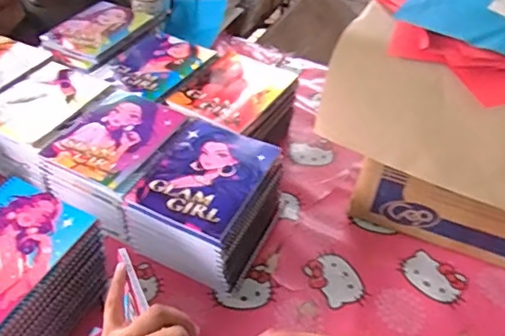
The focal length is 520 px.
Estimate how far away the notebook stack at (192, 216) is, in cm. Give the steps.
Endpoints: (235, 133), (169, 268)
Real span ~ 22.4 cm
Apparent span = sqrt((235 - 169)**2 + (268 - 133)**2) = 150 px
Distance from the camera = focal length * real span / apparent span = 520 * 22.4 / 150 = 77.7 cm
